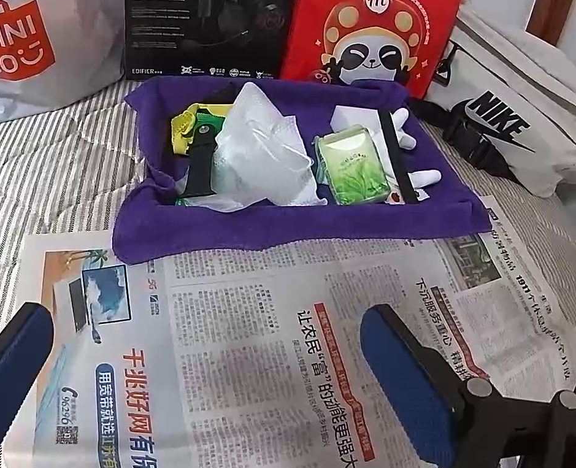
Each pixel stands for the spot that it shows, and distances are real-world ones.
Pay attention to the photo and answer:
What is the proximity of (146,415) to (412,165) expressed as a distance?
1.285 feet

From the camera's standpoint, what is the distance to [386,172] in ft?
1.288

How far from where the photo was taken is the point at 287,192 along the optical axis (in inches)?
13.30

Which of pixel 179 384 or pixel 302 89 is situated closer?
pixel 179 384

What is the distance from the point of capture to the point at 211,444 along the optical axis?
212 mm

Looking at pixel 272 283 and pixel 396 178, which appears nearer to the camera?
pixel 272 283

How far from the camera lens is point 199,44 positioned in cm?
41.8

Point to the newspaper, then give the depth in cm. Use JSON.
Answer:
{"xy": [275, 388], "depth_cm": 25.0}

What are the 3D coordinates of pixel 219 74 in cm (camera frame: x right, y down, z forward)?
(-8.5, -21.0, 46.0)

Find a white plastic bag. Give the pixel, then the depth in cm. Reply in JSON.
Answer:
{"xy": [262, 158], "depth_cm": 34.2}

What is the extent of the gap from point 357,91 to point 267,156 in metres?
0.203

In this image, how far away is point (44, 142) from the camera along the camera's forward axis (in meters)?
0.336

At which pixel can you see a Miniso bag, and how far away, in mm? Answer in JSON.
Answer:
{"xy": [5, 8], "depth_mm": 220}

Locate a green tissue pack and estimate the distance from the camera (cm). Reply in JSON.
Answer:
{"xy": [354, 167], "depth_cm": 35.5}

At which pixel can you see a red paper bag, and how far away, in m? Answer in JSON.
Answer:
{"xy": [379, 2], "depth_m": 0.409}

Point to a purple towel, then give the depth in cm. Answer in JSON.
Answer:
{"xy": [275, 229], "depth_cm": 31.0}

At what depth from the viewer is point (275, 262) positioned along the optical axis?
316 millimetres

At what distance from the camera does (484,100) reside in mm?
474

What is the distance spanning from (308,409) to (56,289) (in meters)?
0.208

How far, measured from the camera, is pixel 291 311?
0.292 metres

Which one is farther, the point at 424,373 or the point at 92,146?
the point at 92,146

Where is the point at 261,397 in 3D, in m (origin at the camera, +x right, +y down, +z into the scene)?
(-0.014, 0.113, 0.243)

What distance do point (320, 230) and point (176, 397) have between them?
0.183 meters
